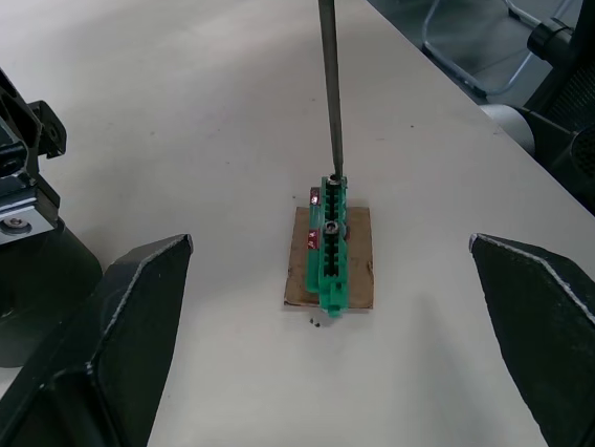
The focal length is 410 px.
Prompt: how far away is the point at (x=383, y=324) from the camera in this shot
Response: The camera is 12.2 cm from the point at (x=383, y=324).

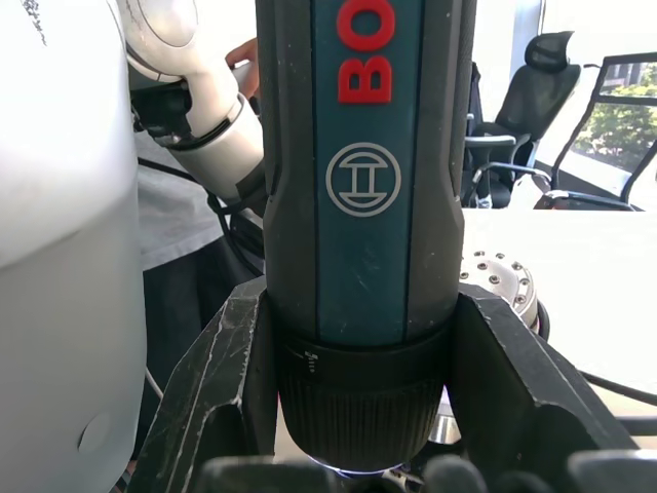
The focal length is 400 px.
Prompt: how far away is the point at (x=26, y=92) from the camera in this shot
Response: The camera is 13.8 cm from the point at (x=26, y=92).

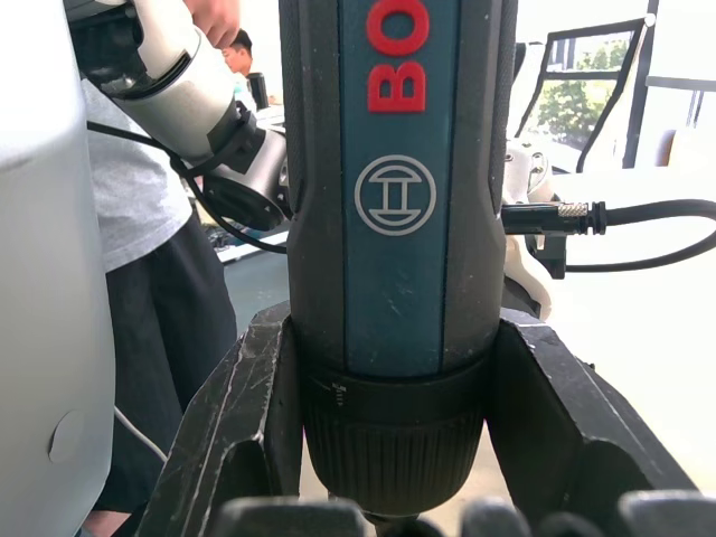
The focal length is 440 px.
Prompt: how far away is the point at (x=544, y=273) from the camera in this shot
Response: The camera is 17.9 cm from the point at (x=544, y=273).

